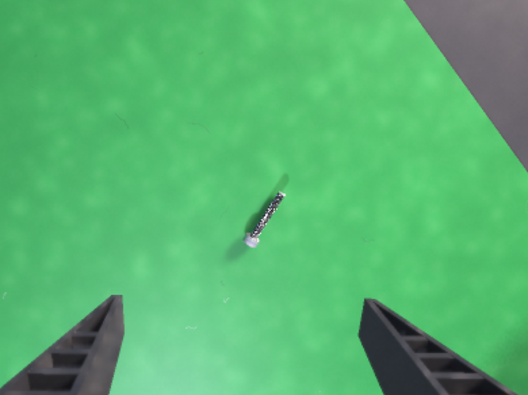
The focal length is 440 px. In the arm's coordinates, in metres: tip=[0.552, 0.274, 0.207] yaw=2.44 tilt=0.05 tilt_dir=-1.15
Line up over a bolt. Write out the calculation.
Bolt: pixel (264, 219)
Where the gripper would land: (237, 180)
Gap right in the image ~ 0.017 m
Gap up in the image ~ -0.021 m
Image right, in the arm's axes = (cos(yaw), sin(yaw)) = (cos(2.44), sin(2.44)) = (-0.764, 0.645)
Image up, in the arm's axes = (-sin(yaw), cos(yaw)) = (-0.645, -0.764)
Move = gap right * image right + gap up * image up = 0.017 * (-0.764, 0.645) + (-0.021) * (-0.645, -0.764) = (0.001, 0.027) m
Target = tip + move = (0.552, 0.274) + (0.001, 0.027) = (0.553, 0.301) m
Length of the move = sqrt(0.001**2 + 0.027**2) = 0.027 m
Already lined up (within 0.02 m)? 0.027 >= 0.02, so no
